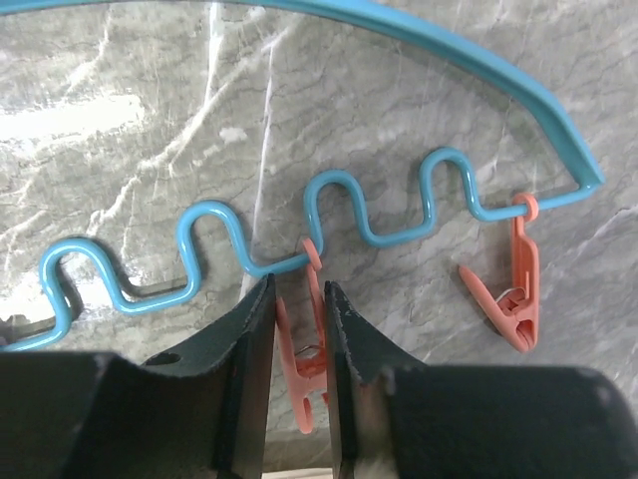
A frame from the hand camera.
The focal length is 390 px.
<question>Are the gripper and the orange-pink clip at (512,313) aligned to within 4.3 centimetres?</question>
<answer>nope</answer>
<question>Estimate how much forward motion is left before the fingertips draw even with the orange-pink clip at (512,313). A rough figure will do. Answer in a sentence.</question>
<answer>Along the tool axis, the orange-pink clip at (512,313) sits beyond the tool tip by 1 centimetre.</answer>
